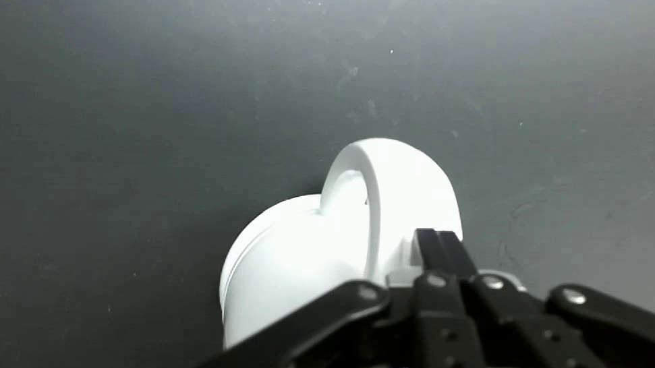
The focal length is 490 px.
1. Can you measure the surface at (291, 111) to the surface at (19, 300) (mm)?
That's roughly 210 millimeters.
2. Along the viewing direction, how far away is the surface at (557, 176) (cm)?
37.5 centimeters from the camera.
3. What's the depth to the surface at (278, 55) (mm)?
Its depth is about 318 millimeters.
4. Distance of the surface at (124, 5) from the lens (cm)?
About 29.7 centimeters.
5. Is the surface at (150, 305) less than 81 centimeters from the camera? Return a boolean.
true
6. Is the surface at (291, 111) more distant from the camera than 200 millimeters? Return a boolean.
true
